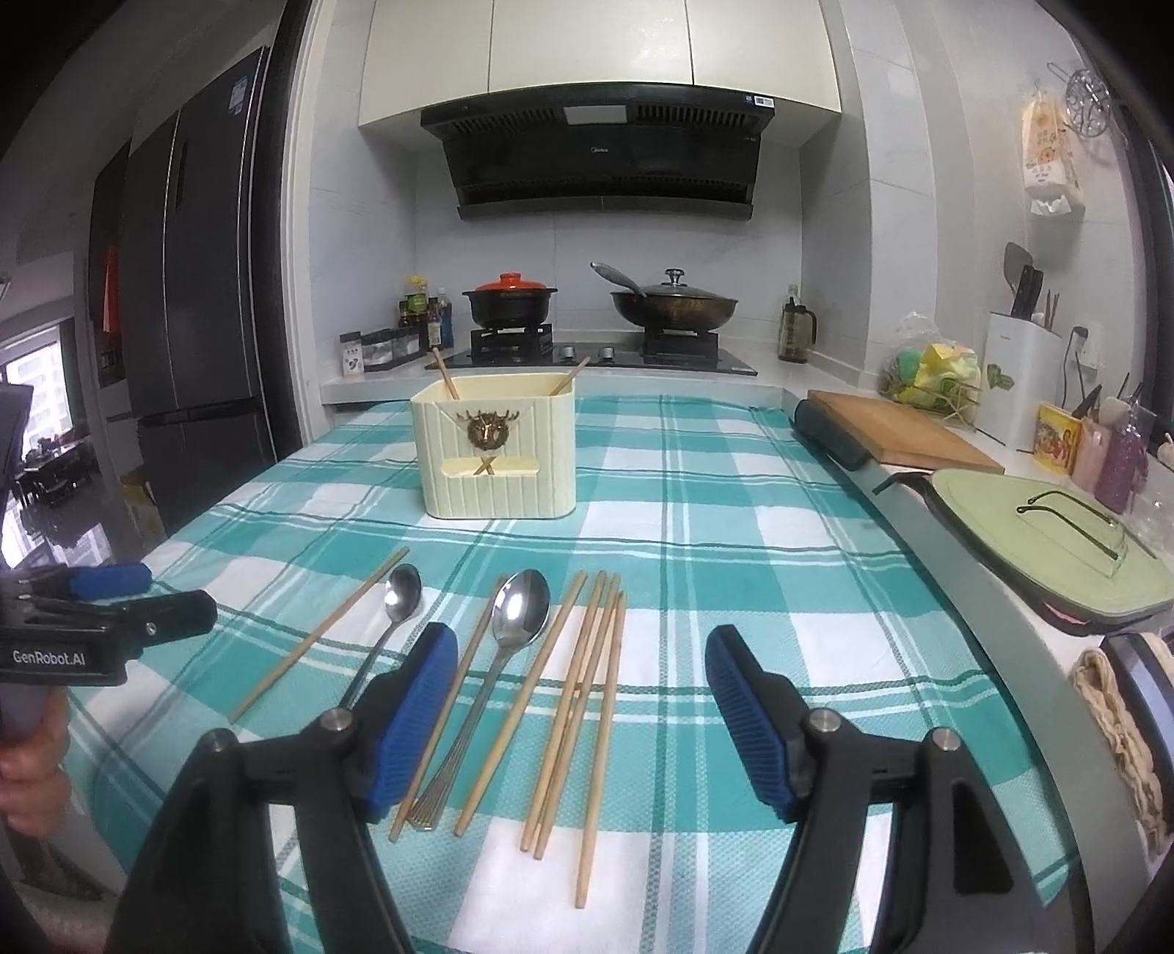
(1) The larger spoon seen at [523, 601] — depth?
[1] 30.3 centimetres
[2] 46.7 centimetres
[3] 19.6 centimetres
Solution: [1]
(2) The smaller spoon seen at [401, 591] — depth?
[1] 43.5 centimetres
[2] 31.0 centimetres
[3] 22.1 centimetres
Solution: [2]
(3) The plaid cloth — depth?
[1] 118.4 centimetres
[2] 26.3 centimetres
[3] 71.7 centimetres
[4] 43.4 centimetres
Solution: [4]
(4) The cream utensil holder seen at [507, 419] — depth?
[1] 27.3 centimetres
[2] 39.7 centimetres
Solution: [2]
